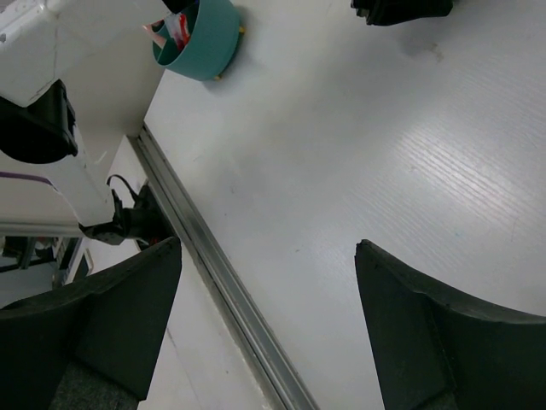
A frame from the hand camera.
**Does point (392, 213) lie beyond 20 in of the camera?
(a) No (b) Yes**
a

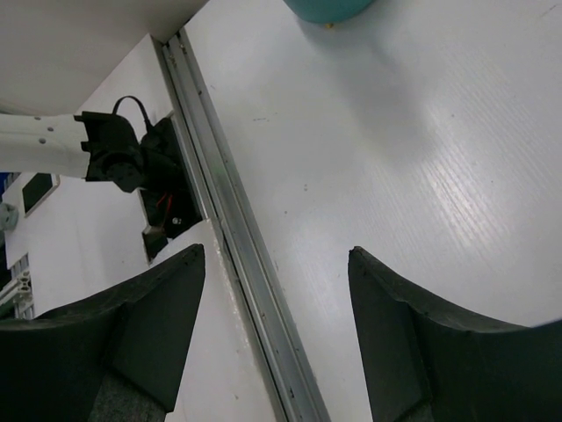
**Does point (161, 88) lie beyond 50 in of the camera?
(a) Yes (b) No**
b

